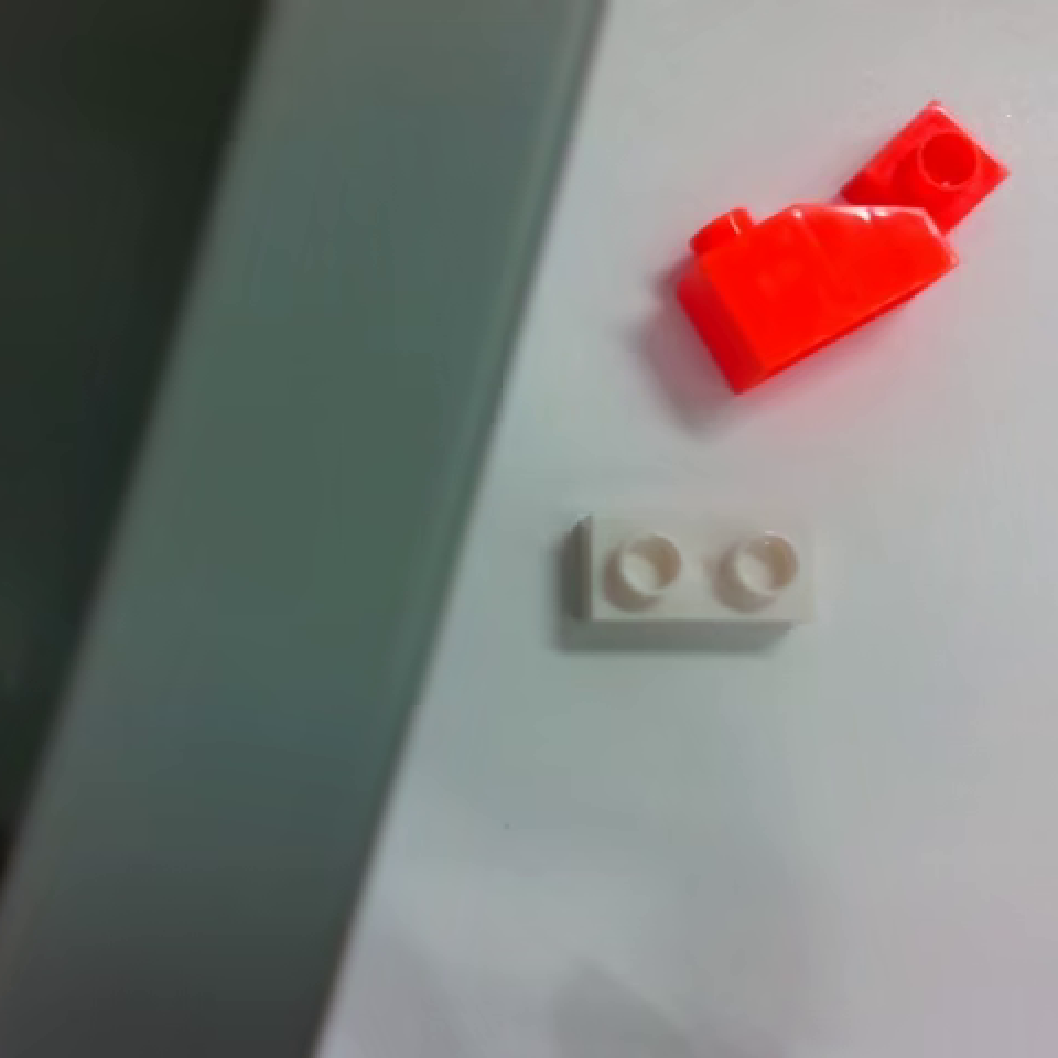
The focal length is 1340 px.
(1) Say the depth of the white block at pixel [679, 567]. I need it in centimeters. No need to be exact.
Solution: Looks like 19 centimeters.
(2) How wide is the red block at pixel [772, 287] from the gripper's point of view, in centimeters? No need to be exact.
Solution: It's about 2 centimeters across.
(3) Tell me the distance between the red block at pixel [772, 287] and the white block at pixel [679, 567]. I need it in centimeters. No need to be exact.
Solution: 4 centimeters or so.
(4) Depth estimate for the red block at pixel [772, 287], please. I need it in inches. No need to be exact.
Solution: Around 8 inches.
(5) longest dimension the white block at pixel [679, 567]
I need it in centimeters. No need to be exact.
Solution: 3 centimeters.
